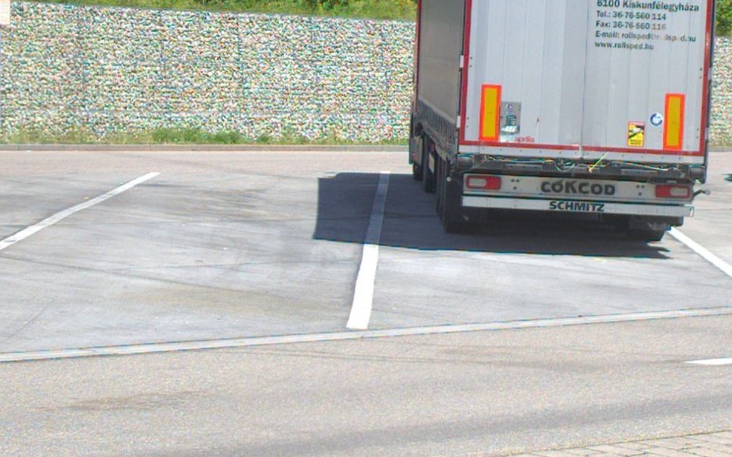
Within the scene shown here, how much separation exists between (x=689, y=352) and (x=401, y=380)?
2.80 m

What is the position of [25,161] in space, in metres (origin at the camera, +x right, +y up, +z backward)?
(-5.33, 1.04, -41.60)

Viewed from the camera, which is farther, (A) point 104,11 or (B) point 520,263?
(A) point 104,11

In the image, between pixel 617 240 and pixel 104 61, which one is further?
pixel 104 61

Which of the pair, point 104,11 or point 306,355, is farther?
point 104,11

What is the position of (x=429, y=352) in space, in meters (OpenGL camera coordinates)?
(0.41, -0.80, -17.15)

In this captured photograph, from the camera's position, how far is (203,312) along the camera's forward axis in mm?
19717

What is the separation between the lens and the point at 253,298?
2109 centimetres

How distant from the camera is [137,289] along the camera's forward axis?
21.4 metres

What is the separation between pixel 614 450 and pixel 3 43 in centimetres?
3908

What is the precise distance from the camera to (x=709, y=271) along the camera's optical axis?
84.1ft

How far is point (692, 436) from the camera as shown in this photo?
1228 centimetres

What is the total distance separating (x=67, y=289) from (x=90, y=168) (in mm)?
18896

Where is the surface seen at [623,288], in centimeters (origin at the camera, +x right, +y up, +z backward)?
(226, -52, -2325)

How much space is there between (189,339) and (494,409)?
4960 millimetres

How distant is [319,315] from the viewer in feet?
65.3

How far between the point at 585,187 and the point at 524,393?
41.2 ft

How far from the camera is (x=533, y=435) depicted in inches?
488

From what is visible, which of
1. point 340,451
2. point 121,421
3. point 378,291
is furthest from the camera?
point 378,291

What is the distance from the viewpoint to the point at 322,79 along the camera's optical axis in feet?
178

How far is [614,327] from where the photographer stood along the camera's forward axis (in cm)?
1949

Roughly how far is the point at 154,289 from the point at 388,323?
2717 millimetres

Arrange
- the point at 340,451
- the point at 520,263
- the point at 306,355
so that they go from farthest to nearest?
the point at 520,263, the point at 306,355, the point at 340,451
